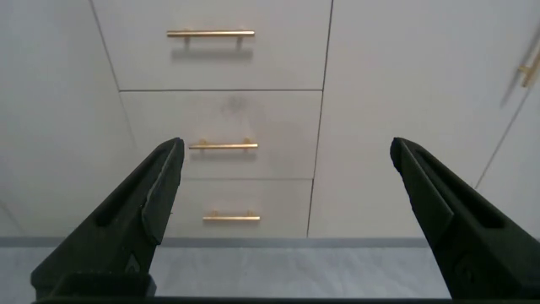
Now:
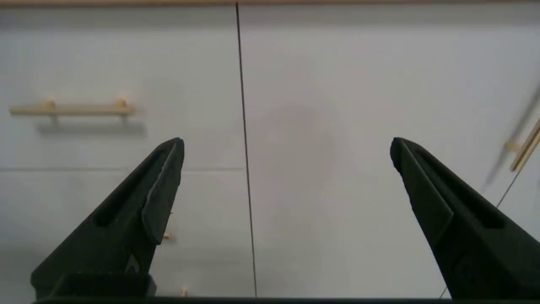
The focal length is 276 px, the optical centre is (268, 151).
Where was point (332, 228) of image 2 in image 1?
[380, 146]
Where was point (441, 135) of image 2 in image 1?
[469, 59]
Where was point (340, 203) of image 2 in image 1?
[388, 121]
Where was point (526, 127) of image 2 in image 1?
[533, 51]
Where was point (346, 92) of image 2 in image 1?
[401, 22]
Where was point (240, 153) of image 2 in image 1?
[319, 74]
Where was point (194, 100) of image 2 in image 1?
[293, 29]
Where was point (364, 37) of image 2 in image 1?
out of view
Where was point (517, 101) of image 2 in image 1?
[526, 28]
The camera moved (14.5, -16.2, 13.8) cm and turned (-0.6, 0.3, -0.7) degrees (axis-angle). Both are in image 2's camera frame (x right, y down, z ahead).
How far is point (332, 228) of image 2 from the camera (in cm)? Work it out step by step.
Same point in image 1: (380, 146)
Lens distortion: small
With the camera's turn undone = (380, 146) rotated by (0.6, -0.3, 0.7) degrees = (378, 144)
Shift in y = 144 - 228 = -84 px
Pixels from centre = 144 - 151 = -7 px
Depth = (focal length * move down - pixels from centre * move ahead) / shift = (276 * (-16.2) - (-7) * 13.8) / (-84) = (-4471.2 - (-96.6)) / (-84) = -4374.6 / (-84) = 52.1 cm
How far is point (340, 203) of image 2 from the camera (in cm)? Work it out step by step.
Same point in image 1: (388, 121)
Lens distortion: small
With the camera's turn undone = (388, 121) rotated by (0.6, -0.3, 0.7) degrees = (387, 120)
Shift in y = 120 - 203 = -83 px
Pixels from centre = 120 - 151 = -31 px
Depth = (focal length * move down - pixels from centre * move ahead) / shift = (276 * (-16.2) - (-31) * 13.8) / (-83) = (-4471.2 - (-427.8)) / (-83) = -4043.4 / (-83) = 48.7 cm
